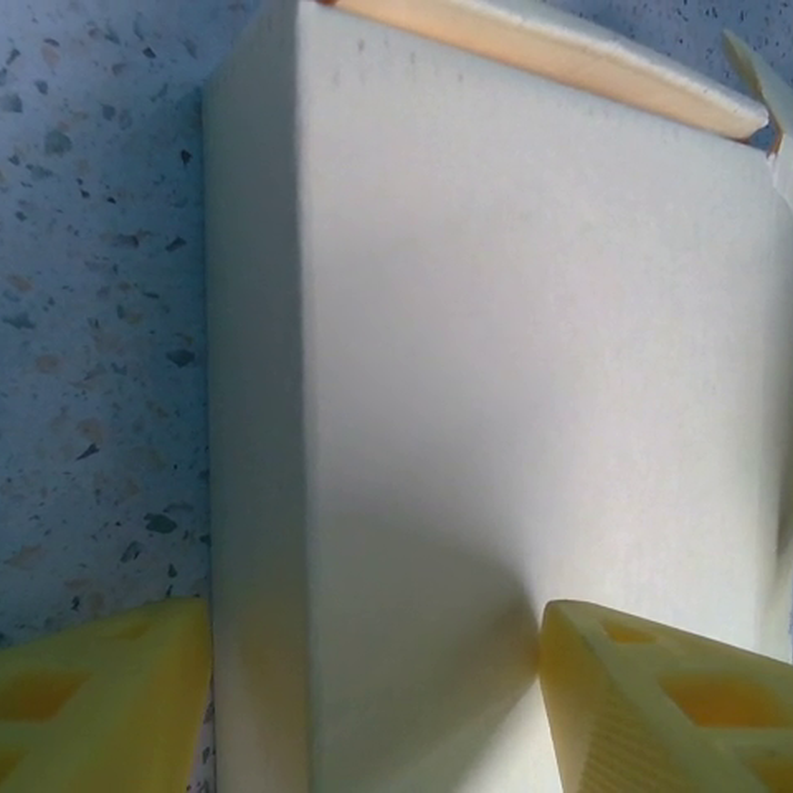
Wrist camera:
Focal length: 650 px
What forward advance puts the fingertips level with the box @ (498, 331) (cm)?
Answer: 1.3 cm
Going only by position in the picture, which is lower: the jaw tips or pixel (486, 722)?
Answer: pixel (486, 722)
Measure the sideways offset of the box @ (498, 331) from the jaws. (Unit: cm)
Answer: 1.6 cm to the right
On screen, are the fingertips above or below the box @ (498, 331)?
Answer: below
